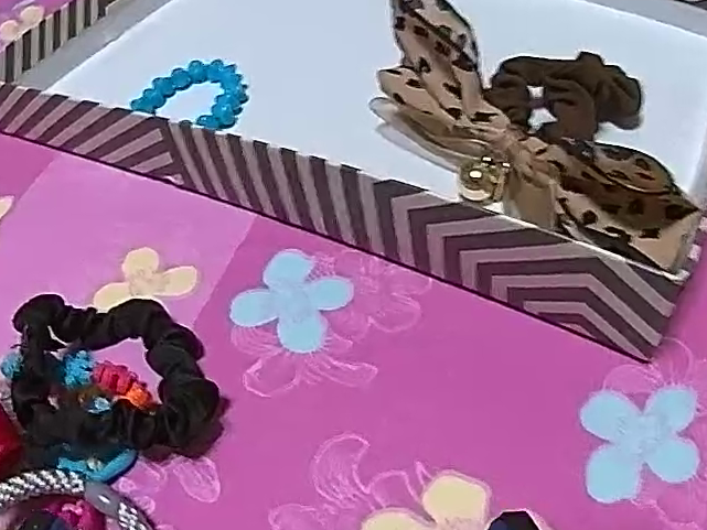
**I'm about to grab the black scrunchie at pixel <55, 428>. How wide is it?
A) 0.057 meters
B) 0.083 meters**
A)

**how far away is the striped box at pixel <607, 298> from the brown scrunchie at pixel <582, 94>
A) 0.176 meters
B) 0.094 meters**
B)

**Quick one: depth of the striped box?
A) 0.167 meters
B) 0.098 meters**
A)

